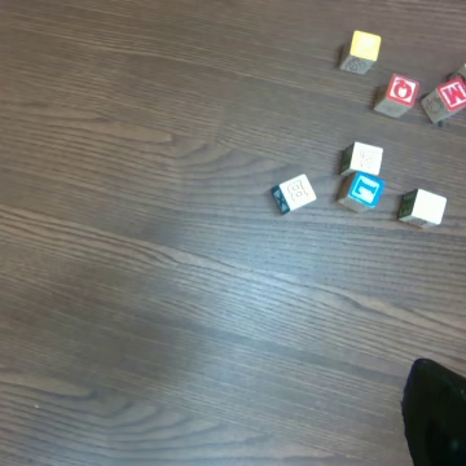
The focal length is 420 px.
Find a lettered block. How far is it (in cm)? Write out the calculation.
Position in the image: (361, 51)
Edges: (344, 48), (376, 57)
Span in pixels = √((376 − 344)² + (57 − 48)²) = 33 px
True span ≈ 3.5 cm
Depth = focal length × true span / span in pixels = 420 × 3.5 / 33 = 44.5 cm
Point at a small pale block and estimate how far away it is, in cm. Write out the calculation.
Position in the image: (293, 193)
Edges: (277, 202), (310, 186)
Span in pixels = √((310 − 277)² + (202 − 186)²) = 37 px
True span ≈ 3.6 cm
Depth = focal length × true span / span in pixels = 420 × 3.6 / 37 = 40.9 cm
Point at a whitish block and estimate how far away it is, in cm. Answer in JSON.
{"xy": [361, 154], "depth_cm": 43.4}
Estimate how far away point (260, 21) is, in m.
0.488
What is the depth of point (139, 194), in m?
0.458
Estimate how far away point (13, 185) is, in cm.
45.8
